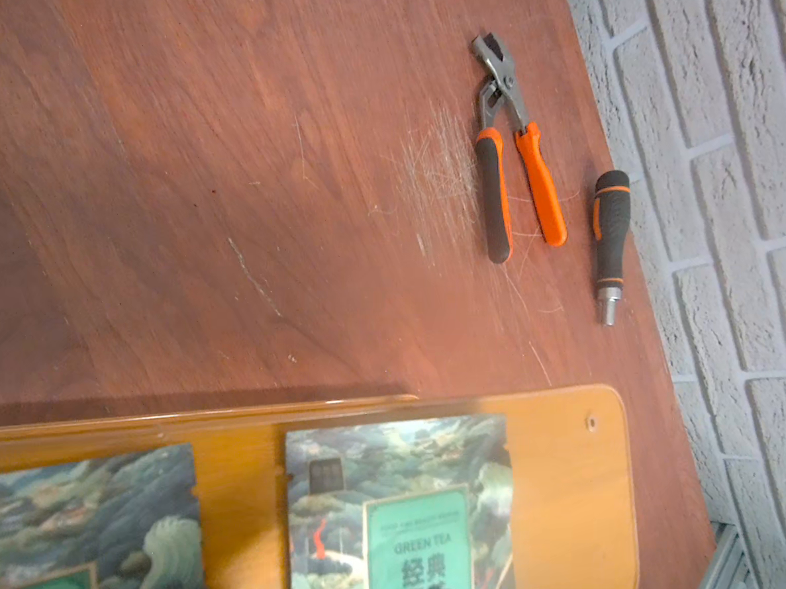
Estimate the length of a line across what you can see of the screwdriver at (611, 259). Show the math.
Actual span ≈ 15.3 cm
Endpoints: (610, 171), (613, 324)
Span in pixels = √((613 - 610)² + (324 - 171)²) = 153 px
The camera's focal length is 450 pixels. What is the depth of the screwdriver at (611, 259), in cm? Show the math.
Distance = focal length × actual span / span in pixels = 450 × 15.3 / 153 = 45.0 cm
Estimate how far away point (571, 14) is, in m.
0.505
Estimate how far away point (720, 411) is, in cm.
60.2
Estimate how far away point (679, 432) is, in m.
0.574
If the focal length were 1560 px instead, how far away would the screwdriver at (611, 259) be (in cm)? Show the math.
Distance = focal length × actual span / span in pixels = 1560 × 15.3 / 153 = 156.0 cm
